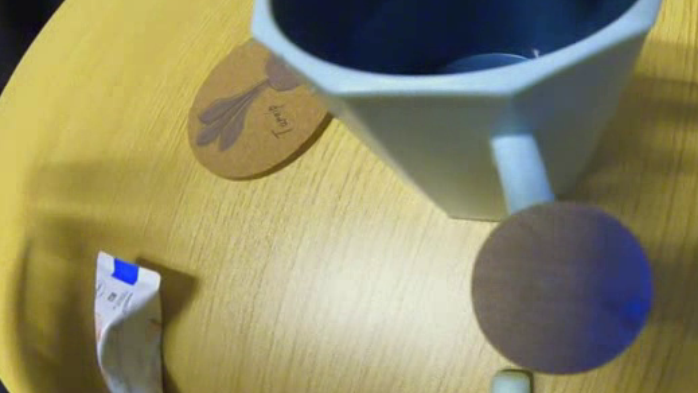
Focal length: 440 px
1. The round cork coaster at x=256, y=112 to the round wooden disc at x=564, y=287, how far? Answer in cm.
16.4 cm
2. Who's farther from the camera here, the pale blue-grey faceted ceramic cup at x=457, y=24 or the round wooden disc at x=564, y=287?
the pale blue-grey faceted ceramic cup
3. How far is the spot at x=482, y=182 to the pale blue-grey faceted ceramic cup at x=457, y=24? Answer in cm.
6.5 cm
